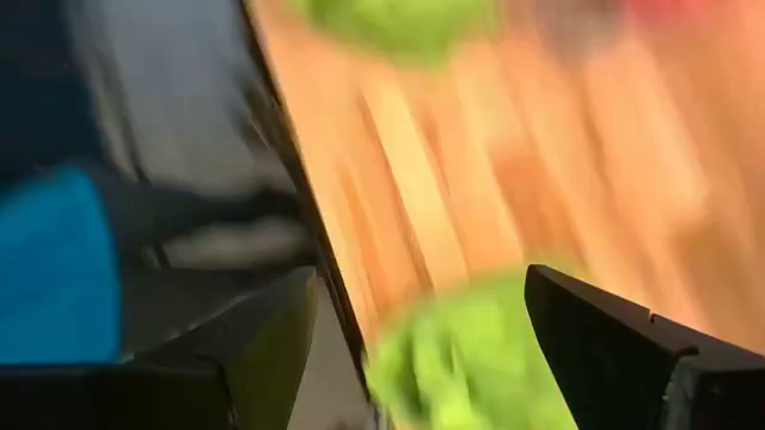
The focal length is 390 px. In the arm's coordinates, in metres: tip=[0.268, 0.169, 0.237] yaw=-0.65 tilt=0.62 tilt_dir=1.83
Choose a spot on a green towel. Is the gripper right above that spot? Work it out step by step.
Green towel: at (460, 351)
Spot straight below the gripper: (546, 238)
Offset right in the picture ≈ -0.063 m
Offset up in the picture ≈ -0.094 m
Picture right, in the arm's axes = (cos(yaw), sin(yaw)) = (cos(-0.65), sin(-0.65)) = (0.796, -0.605)
Picture up, in the arm's axes = (-sin(yaw), cos(yaw)) = (0.605, 0.796)
Move = offset right · picture right + offset up · picture up = -0.063 · (0.796, -0.605) + (-0.094) · (0.605, 0.796) = (-0.107, -0.037) m
Goal = tip + move = (0.268, 0.169) + (-0.107, -0.037) = (0.161, 0.132) m
Distance to move = √((-0.107)² + (-0.037)²) = 0.113 m
Lined up (within 0.02 m)? 0.113 ≥ 0.02, so no
